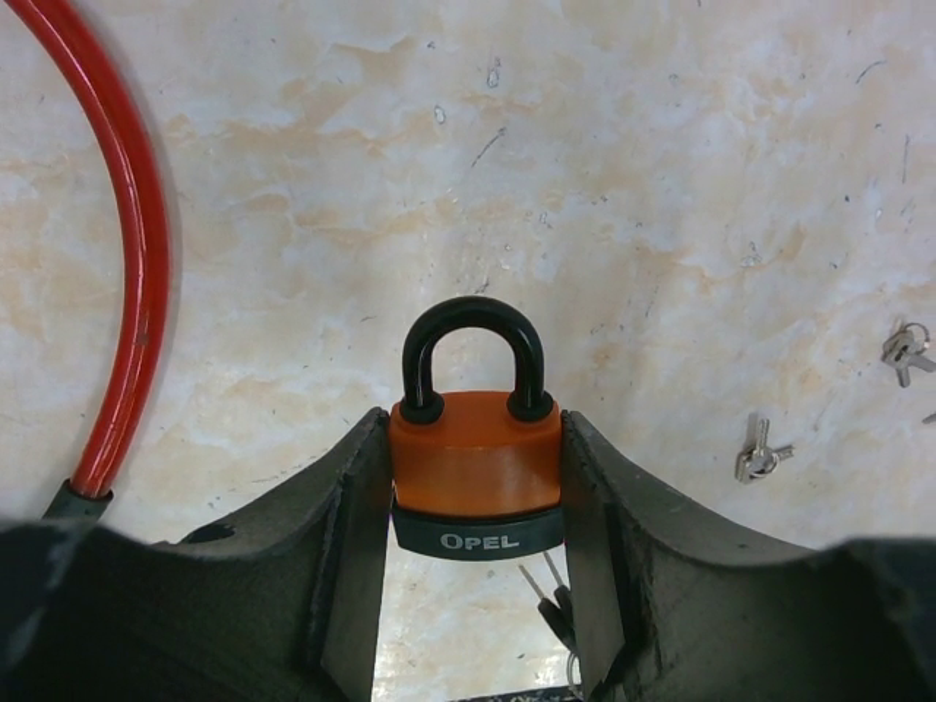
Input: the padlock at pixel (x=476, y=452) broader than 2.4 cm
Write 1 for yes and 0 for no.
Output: 1
